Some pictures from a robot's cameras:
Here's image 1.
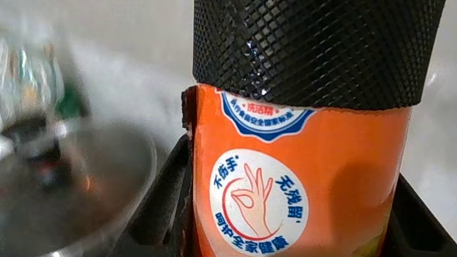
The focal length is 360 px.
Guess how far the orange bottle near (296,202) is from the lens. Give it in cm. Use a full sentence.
The z-distance from the camera to the orange bottle near (296,202) is 7.6 cm.
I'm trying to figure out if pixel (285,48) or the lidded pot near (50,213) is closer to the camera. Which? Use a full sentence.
Between pixel (285,48) and the lidded pot near (50,213), the one that comes first in depth is pixel (285,48).
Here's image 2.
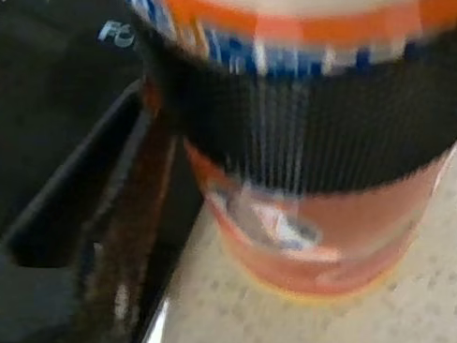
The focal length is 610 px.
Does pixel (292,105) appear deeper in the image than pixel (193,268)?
no
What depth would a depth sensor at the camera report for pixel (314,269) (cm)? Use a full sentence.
The estimated depth of pixel (314,269) from the camera is 14.2 cm.
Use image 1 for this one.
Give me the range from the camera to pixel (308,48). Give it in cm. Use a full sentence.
The distance from the camera to pixel (308,48) comes out to 6.8 cm.
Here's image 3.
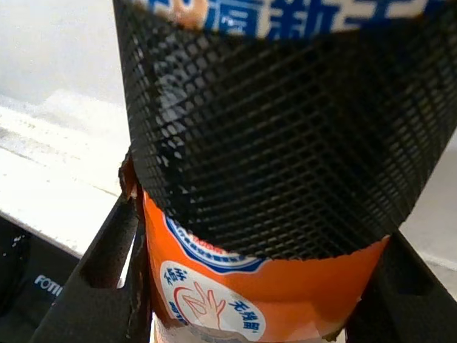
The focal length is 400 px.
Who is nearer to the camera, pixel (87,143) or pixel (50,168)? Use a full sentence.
Between pixel (87,143) and pixel (50,168), the lens is nearest to pixel (87,143).
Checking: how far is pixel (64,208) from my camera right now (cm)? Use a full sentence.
In this image, the depth of pixel (64,208) is roughly 30.2 cm.
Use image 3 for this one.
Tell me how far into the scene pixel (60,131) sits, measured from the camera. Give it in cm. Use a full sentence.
The distance from the camera to pixel (60,131) comes out to 29.2 cm.
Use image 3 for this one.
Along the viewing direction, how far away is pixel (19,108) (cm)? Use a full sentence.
Pixel (19,108) has a depth from the camera of 30.3 cm.
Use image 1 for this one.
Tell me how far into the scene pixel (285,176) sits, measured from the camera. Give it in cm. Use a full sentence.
Pixel (285,176) is at a depth of 7.5 cm.
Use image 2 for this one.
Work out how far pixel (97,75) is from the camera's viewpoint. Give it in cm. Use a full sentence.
Pixel (97,75) appears at a camera distance of 20.6 cm.
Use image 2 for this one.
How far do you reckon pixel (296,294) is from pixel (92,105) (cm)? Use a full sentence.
Measured in 3D, the distance from pixel (296,294) to pixel (92,105) is 8.9 cm.
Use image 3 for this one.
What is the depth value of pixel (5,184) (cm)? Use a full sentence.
Pixel (5,184) has a depth from the camera of 33.0 cm.
